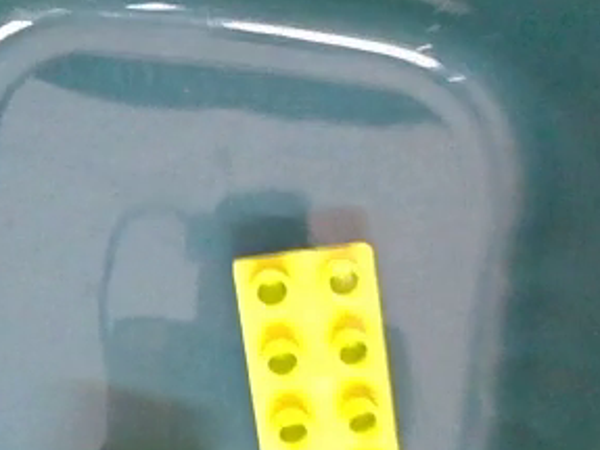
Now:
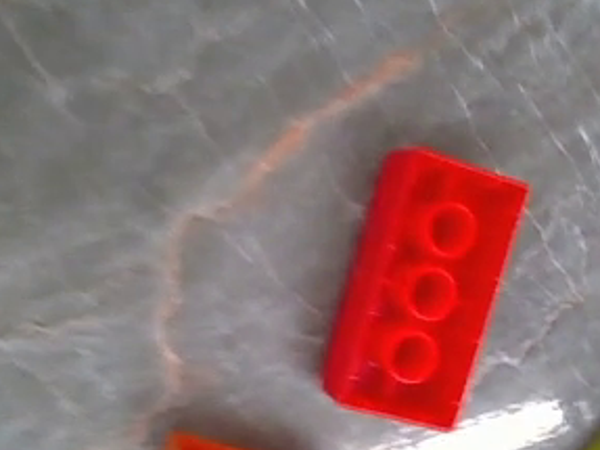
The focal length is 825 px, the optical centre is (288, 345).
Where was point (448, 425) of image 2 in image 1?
out of view
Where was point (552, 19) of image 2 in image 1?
out of view
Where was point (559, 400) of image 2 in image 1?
out of view
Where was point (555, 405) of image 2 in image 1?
out of view
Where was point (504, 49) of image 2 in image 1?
out of view
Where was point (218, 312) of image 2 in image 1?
out of view
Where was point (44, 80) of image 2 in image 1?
out of view
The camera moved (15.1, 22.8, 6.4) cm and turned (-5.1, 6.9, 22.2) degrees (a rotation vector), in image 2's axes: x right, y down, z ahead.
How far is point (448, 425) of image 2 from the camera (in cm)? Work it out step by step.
Match in image 1: out of view, so can't triangulate
Depth by eye ≈ 20.4 cm
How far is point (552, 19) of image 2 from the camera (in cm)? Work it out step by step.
Match in image 1: out of view, so can't triangulate
Depth by eye ≈ 21.7 cm
